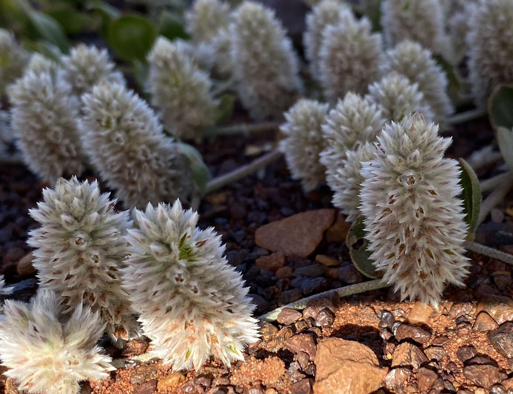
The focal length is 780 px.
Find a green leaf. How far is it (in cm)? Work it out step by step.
Location: (470, 197)
Edge pixels: (463, 159), (473, 238)
Apparent size = √((473 - 463)² + (238 - 159)²) = 80 px
Real size ≈ 1.9 cm
Depth = focal length × real size / apparent size = 780 × 1.9 / 80 = 18.5 cm
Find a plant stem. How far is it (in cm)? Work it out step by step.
Location: (339, 291)
Edge pixels: (258, 318), (385, 281)
Apparent size = √((385 - 258)² + (318 - 281)²) = 132 px
Real size ≈ 3.1 cm
Depth = focal length × real size / apparent size = 780 × 3.1 / 132 = 18.3 cm
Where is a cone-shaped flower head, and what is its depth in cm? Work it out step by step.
Location: (414, 211)
Edge pixels: (404, 117), (424, 301)
Apparent size = √((424 - 404)² + (301 - 117)²) = 185 px
Real size ≈ 4.0 cm
Depth = focal length × real size / apparent size = 780 × 4.0 / 185 = 16.9 cm
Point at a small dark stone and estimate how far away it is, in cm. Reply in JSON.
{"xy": [412, 333], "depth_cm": 17.0}
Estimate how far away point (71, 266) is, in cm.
16.8
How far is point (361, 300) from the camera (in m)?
0.183
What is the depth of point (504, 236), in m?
0.197
